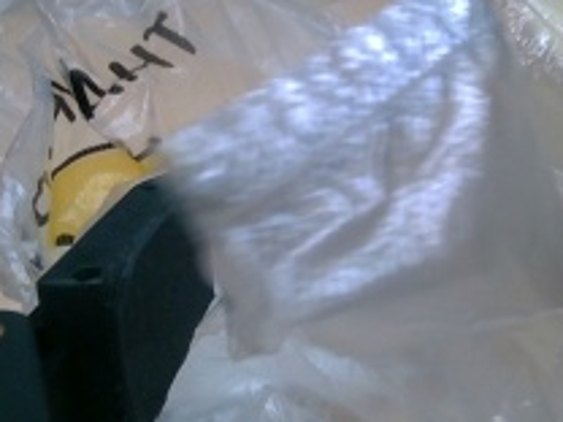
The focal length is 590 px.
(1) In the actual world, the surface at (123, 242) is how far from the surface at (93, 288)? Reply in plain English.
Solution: Between the surface at (123, 242) and the surface at (93, 288), the distance is 0.009 m.
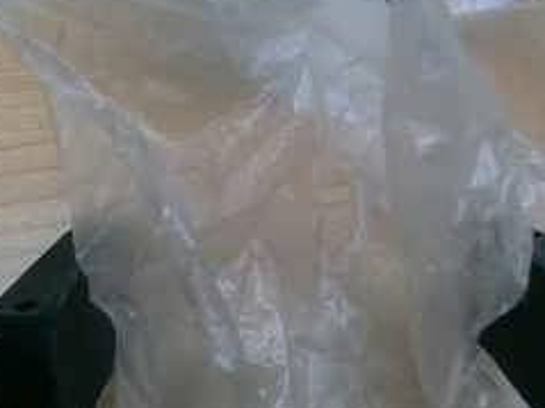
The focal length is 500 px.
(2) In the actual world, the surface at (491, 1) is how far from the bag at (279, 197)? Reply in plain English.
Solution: Between the surface at (491, 1) and the bag at (279, 197), the distance is 0.116 m.
